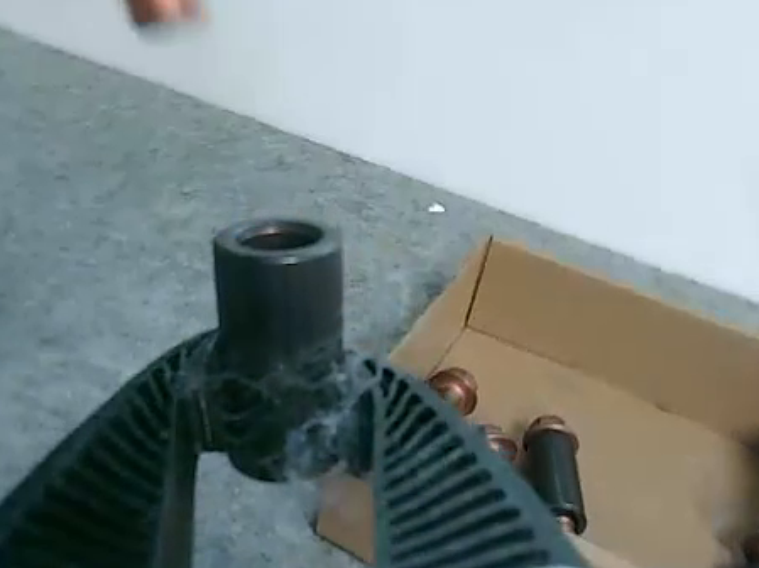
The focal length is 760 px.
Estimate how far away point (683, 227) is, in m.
0.44
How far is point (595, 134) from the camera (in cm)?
44.8
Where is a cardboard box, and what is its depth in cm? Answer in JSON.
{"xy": [712, 430], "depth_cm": 32.7}
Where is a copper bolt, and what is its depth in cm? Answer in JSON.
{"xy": [453, 384], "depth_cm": 30.2}
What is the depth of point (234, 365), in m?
0.10
